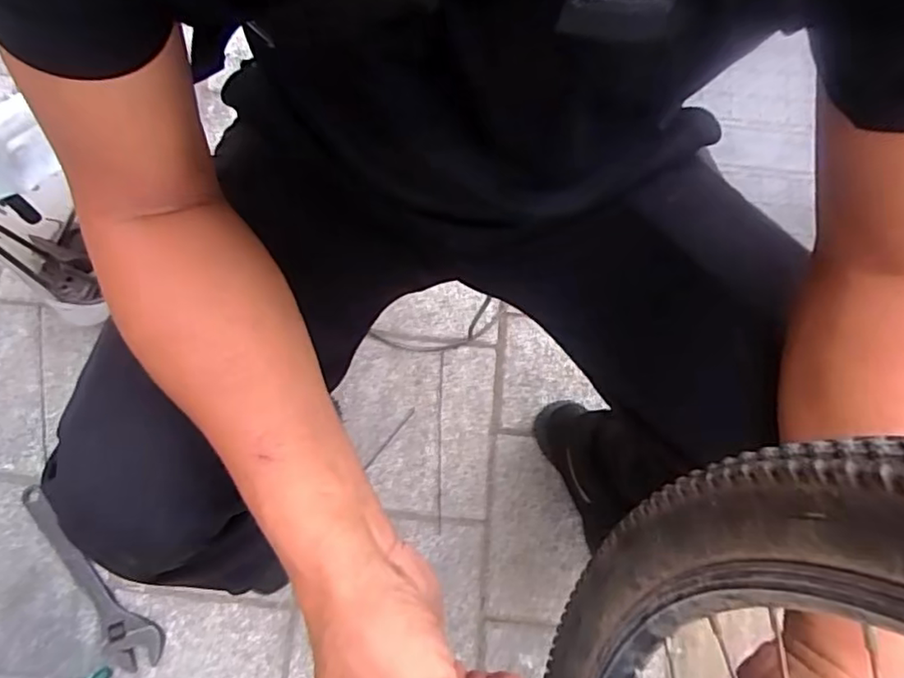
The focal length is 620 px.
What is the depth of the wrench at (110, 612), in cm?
84.1
